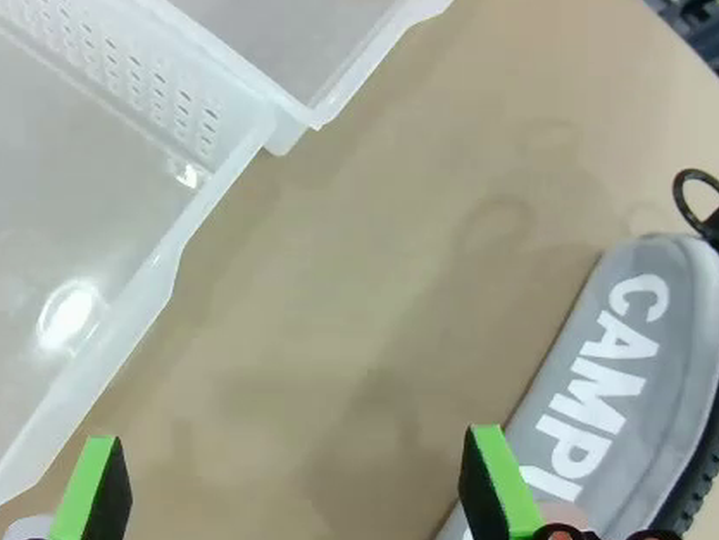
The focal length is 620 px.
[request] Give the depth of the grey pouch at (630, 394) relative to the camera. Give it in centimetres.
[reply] 25.0 centimetres.
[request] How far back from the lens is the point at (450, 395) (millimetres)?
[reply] 277 millimetres.
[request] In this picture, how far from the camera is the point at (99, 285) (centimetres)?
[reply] 24.1 centimetres.
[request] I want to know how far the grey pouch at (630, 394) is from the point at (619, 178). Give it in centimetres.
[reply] 12.7 centimetres.
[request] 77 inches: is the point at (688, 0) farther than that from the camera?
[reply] No.
